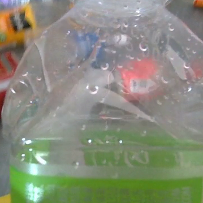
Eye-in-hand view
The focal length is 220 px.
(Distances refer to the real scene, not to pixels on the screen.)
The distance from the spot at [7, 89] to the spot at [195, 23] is 36.4 centimetres.
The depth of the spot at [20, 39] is 37.9 centimetres.
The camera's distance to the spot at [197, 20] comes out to 43.3 centimetres.
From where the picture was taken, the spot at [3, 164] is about 30.7 centimetres away.
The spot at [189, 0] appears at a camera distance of 45.2 centimetres.
